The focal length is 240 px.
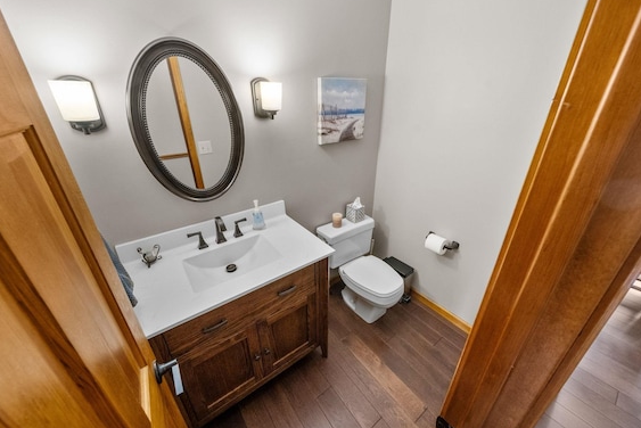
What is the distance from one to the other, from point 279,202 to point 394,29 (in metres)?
1.43

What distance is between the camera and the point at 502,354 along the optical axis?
55cm

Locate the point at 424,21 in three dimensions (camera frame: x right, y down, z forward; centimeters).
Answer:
(64, -120, 147)

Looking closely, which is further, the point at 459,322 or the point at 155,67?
the point at 459,322

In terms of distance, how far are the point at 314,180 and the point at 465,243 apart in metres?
1.10

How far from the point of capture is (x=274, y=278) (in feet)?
3.63

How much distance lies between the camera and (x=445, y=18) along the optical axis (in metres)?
1.37

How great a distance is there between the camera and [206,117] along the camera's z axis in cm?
122

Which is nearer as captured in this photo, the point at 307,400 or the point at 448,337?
the point at 307,400

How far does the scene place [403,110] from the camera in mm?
1729

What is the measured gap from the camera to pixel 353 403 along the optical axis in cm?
137

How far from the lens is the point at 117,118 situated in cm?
103

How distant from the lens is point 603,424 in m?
1.28

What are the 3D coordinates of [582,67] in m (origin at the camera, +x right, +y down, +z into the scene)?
(0.35, -0.20, 0.33)

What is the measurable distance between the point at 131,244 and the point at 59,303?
1.09 meters

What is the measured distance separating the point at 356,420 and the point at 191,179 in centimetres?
154

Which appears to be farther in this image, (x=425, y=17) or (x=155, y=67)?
(x=425, y=17)

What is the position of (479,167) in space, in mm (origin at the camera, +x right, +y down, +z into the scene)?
(942, -277, 1435)

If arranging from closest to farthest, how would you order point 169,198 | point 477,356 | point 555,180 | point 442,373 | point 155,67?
point 555,180
point 477,356
point 155,67
point 169,198
point 442,373

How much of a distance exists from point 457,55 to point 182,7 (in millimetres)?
1433

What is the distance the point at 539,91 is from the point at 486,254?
0.92 m

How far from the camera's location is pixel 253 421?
4.29 ft

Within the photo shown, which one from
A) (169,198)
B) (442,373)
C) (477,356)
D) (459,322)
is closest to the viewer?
(477,356)
